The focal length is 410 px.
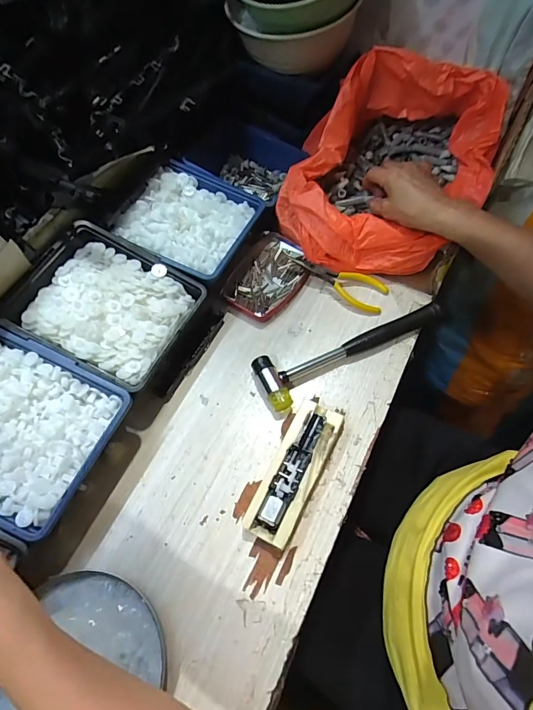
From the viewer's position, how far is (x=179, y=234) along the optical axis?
487 mm

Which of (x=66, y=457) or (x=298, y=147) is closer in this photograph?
(x=66, y=457)

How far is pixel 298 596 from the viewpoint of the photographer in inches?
14.03

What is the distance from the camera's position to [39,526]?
1.112 feet

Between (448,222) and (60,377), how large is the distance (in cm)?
42.2

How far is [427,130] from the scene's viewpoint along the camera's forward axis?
1.810ft

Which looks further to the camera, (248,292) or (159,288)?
(248,292)

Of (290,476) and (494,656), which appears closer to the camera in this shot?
(494,656)

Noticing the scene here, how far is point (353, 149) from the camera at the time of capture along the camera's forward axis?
1.844ft

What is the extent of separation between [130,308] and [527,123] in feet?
1.556

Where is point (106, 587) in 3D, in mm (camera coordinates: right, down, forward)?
(-137, 199, 349)

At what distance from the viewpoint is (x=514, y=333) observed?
2.195 feet

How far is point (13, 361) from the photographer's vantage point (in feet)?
1.260

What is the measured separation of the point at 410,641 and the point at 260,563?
0.158 metres

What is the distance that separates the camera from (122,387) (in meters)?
0.397

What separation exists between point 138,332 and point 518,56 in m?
0.509

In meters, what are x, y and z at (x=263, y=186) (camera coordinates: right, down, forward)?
(-0.004, -0.239, 0.580)

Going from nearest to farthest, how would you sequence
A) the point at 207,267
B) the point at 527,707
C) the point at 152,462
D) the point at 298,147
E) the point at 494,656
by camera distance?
1. the point at 527,707
2. the point at 494,656
3. the point at 152,462
4. the point at 207,267
5. the point at 298,147

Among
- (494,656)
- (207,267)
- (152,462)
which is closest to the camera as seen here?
(494,656)

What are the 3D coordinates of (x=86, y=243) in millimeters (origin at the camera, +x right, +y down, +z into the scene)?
(-199, -124, 452)

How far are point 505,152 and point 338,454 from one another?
0.390 meters

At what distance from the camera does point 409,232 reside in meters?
0.480

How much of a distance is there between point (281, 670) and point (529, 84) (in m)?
0.647
